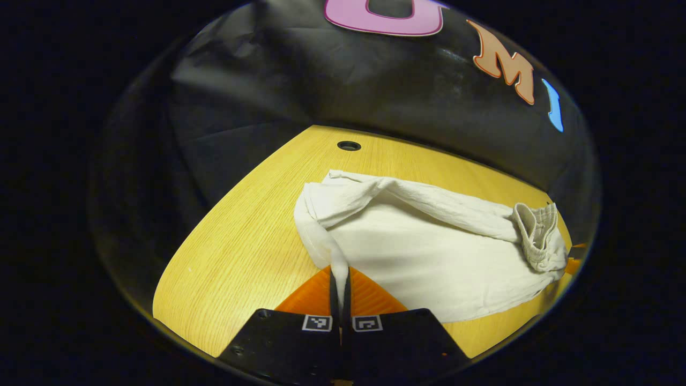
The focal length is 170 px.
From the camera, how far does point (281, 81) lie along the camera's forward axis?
1.138ft

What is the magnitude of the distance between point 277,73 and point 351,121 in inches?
10.75

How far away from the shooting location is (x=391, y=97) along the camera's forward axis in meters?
0.357

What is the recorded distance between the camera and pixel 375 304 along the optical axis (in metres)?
0.081

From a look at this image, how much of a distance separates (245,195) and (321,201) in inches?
4.90

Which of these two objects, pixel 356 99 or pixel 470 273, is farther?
pixel 356 99

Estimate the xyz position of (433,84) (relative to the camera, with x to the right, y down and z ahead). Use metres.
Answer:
(0.229, -0.320, 0.296)

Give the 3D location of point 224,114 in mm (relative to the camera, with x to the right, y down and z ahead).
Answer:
(-385, -304, 399)

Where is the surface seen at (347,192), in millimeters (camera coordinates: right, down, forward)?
(7, -6, 217)

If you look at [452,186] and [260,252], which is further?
[452,186]

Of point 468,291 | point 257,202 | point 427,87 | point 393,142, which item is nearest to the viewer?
point 468,291

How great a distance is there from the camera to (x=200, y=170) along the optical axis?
0.529 metres

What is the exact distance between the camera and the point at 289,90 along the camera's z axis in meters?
0.372

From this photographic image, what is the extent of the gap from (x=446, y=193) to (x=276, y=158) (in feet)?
1.083

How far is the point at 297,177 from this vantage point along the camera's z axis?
0.924 feet

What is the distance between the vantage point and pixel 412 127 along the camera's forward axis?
417 mm

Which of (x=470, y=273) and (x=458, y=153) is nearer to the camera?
(x=470, y=273)

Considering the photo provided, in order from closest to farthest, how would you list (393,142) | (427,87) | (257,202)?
(257,202) → (427,87) → (393,142)

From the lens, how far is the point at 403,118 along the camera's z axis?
40.1 centimetres

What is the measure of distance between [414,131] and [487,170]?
33.3 cm

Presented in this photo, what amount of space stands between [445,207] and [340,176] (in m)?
0.175

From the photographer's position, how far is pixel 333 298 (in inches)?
3.45

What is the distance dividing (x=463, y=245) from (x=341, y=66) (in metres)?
0.483
